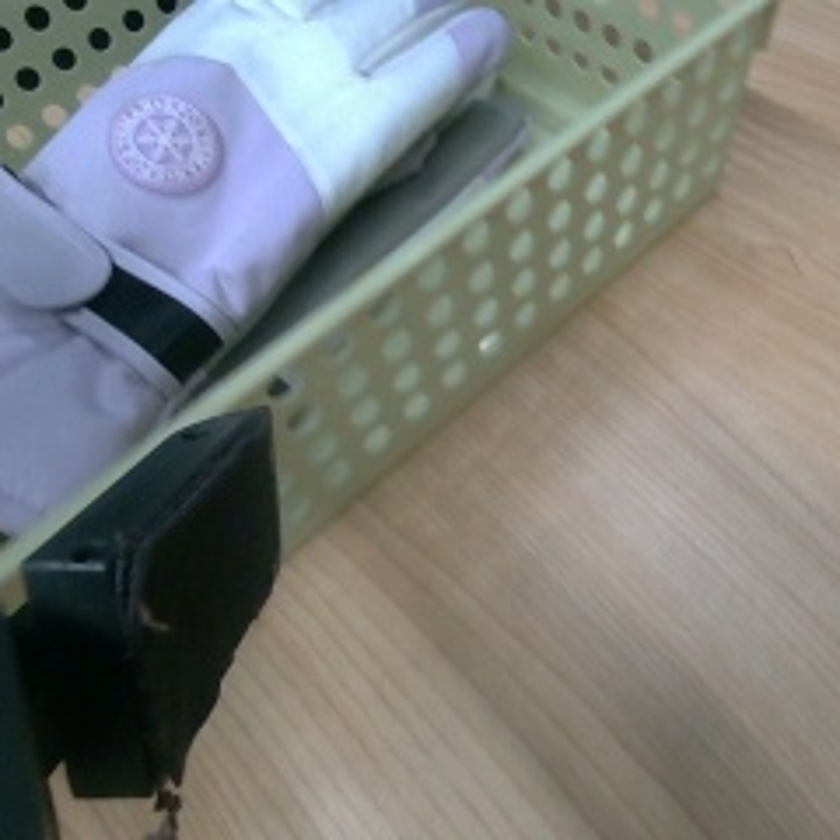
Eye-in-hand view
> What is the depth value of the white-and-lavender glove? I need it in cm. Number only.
20.0
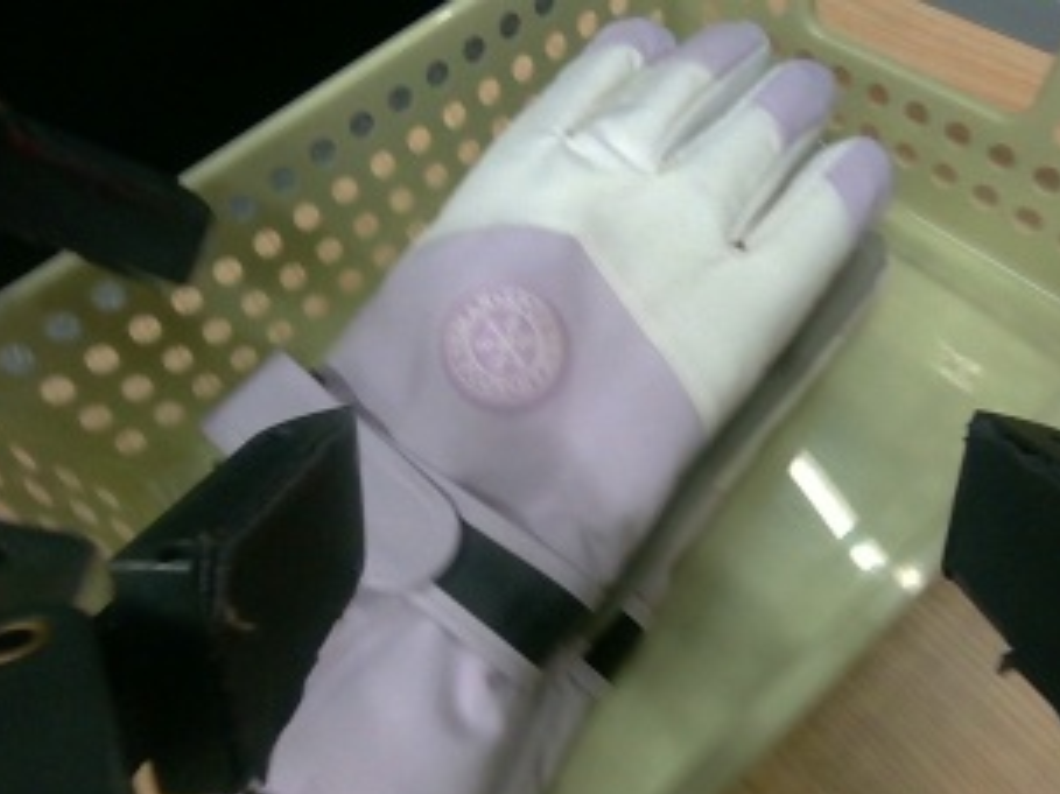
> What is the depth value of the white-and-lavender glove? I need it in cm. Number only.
17.9
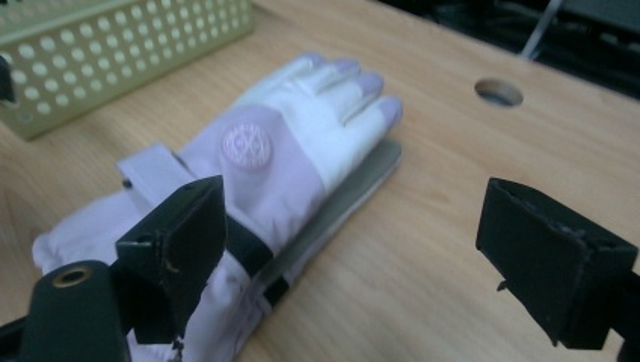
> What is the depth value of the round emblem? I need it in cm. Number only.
18.6
